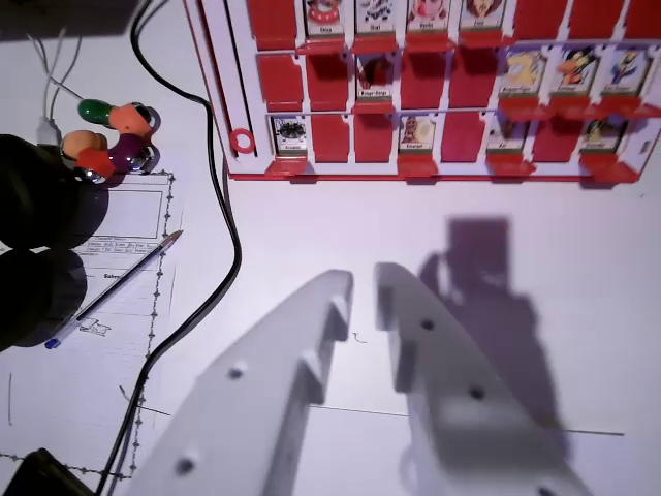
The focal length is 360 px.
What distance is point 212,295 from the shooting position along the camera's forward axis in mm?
281

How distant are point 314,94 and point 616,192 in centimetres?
23.3

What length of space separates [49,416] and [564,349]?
398 mm

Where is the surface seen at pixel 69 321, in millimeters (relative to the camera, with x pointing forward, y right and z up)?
(296, -216, -72)

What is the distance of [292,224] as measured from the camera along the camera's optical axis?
0.289 metres

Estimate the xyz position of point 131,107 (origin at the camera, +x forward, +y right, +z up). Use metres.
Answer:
(0.297, -0.165, 0.105)

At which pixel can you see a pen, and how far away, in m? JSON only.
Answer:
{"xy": [120, 282], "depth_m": 0.293}

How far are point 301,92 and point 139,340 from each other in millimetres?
229

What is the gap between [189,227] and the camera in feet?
0.977

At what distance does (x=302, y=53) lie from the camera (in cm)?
22.7

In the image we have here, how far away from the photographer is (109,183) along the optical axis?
31.1 cm

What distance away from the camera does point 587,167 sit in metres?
0.253

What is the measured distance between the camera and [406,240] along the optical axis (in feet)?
0.912

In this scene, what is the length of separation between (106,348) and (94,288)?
5.0 centimetres

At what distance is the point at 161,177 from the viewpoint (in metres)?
0.307

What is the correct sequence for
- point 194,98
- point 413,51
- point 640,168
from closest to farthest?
point 413,51
point 640,168
point 194,98

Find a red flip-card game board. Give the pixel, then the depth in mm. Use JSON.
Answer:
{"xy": [342, 174], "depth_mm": 280}

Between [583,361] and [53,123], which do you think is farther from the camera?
[53,123]

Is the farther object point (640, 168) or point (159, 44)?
point (159, 44)

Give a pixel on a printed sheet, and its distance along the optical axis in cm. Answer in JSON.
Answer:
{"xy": [129, 222], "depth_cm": 30.4}

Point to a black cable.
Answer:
[222, 207]
